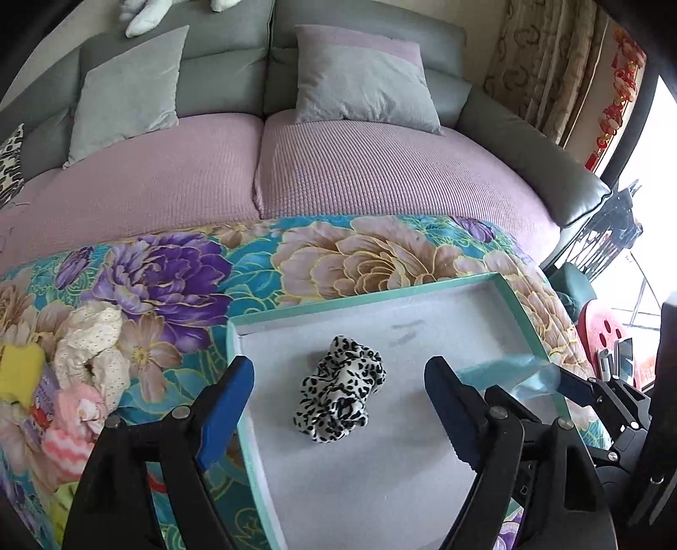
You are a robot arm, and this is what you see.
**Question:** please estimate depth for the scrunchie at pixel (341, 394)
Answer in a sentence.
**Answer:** The depth of the scrunchie at pixel (341, 394) is 15.4 centimetres.

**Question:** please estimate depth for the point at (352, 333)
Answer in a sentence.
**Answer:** The depth of the point at (352, 333) is 22.6 centimetres.

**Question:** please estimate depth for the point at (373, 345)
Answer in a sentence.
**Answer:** The depth of the point at (373, 345) is 22.3 centimetres.

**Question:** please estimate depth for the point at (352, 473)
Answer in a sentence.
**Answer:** The depth of the point at (352, 473) is 16.0 centimetres.

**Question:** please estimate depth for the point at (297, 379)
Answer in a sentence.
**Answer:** The depth of the point at (297, 379) is 19.8 centimetres.

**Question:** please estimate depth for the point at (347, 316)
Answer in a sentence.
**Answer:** The depth of the point at (347, 316) is 22.9 centimetres.

